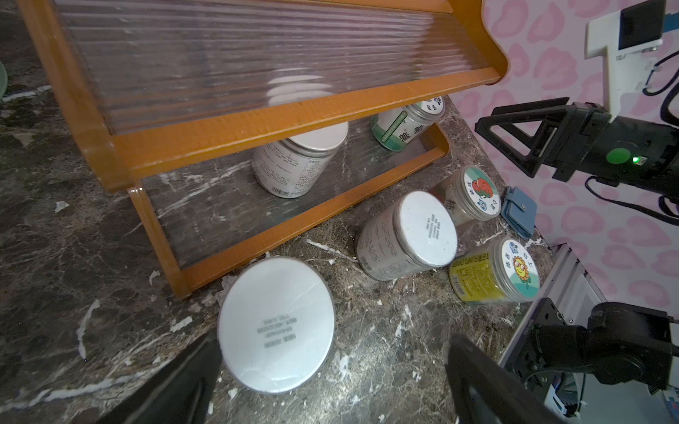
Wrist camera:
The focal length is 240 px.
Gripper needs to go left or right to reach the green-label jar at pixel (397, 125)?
right

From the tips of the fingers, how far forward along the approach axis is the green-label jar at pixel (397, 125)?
0.334 m

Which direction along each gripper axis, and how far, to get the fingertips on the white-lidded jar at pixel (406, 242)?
right by 0.079 m / down by 0.051 m / forward by 0.146 m

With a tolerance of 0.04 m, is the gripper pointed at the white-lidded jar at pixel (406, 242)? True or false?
false

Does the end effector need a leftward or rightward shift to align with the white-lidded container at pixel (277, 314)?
left

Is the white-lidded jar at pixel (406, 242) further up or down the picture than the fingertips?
up

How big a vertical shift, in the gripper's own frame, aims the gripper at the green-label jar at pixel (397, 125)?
up by 0.031 m

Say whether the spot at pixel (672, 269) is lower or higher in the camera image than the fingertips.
higher

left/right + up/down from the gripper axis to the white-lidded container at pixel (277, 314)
left by 0.039 m / down by 0.050 m

